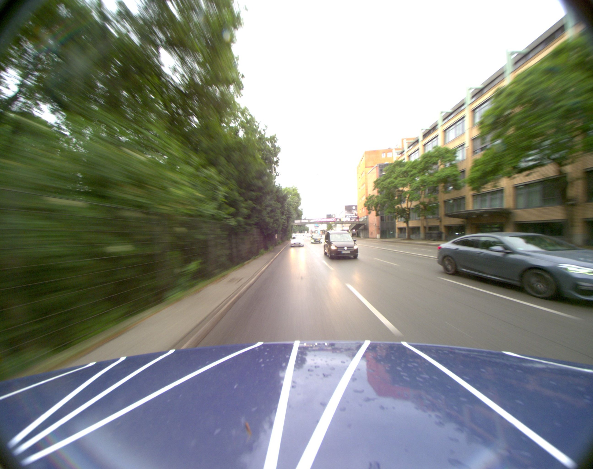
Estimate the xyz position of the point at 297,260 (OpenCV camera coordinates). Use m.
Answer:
(-0.02, 1.53, 13.28)

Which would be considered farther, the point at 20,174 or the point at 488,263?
the point at 488,263

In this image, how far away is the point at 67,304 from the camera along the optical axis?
3.48 meters

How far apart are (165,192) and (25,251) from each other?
94.6 inches

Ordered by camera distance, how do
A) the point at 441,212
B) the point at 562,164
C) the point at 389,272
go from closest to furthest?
the point at 389,272 → the point at 562,164 → the point at 441,212

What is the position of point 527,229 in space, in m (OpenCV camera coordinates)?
(27.05, -0.88, 24.55)

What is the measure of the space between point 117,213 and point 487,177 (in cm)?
2350

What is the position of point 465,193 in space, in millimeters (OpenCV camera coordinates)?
(25232, -6473, 31266)

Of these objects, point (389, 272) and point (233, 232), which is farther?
point (233, 232)

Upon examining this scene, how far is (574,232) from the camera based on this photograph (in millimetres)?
18635

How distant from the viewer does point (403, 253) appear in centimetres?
1551

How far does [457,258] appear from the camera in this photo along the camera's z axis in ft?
21.9

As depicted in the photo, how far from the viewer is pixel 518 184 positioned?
2354cm

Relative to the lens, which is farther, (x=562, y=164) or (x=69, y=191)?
(x=562, y=164)

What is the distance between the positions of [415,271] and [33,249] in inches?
414

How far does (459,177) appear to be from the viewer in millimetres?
27132

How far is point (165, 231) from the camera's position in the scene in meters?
4.73

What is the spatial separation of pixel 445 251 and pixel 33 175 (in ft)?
34.7

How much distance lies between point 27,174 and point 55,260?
1.80m

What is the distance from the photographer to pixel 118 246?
4.40 meters

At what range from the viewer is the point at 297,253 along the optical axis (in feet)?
60.6

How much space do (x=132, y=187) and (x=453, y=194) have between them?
1636 inches

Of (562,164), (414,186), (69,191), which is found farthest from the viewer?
(414,186)
